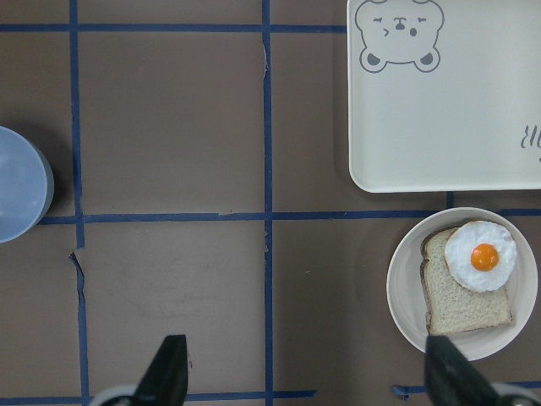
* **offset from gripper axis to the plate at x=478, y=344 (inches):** right: 9.9, down: 6.4
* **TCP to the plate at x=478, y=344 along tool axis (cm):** 33.4
